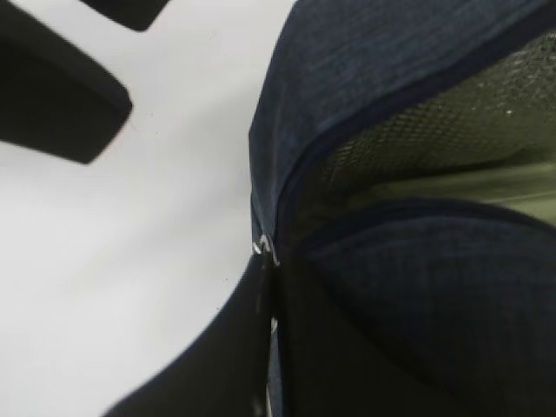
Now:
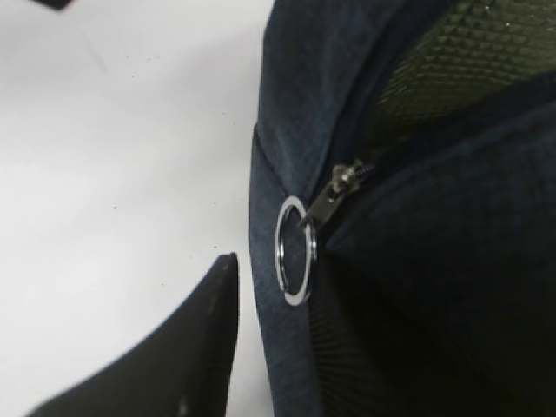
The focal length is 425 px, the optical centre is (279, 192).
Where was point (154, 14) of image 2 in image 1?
[174, 72]
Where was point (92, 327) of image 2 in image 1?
[127, 341]
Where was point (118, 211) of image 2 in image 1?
[147, 244]
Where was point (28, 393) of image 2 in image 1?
[77, 394]
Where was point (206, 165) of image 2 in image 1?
[218, 203]
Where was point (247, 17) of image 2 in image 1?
[253, 72]
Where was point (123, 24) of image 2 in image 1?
[149, 82]
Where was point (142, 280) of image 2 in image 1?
[166, 301]
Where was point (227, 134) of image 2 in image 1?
[236, 175]
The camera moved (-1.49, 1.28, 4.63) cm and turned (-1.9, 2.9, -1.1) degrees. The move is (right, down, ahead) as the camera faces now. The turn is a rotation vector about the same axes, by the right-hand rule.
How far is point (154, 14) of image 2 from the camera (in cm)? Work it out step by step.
In image 1: (174, 72)
Lens distortion: small
Corrected for the turn = (174, 72) rotated by (1.9, -2.9, 1.1) degrees = (152, 53)
Disparity in y = 53 - 14 = 39 px
Pixels from centre = 53 - 192 = -139 px
Depth = (focal length · move down - pixels from centre · move ahead) / disparity = (425 · 1.28 - (-139) · 4.63) / 39 = (544 - (-643.57)) / 39 = 1187.57 / 39 = 30.5 cm
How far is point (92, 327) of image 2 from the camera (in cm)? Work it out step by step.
In image 1: (127, 341)
Lens distortion: small
Corrected for the turn = (127, 341) rotated by (1.9, -2.9, 1.1) degrees = (101, 325)
Disparity in x = 101 - 92 = 9 px, too small to triangulate
Estimated depth ≈ 21.0 cm
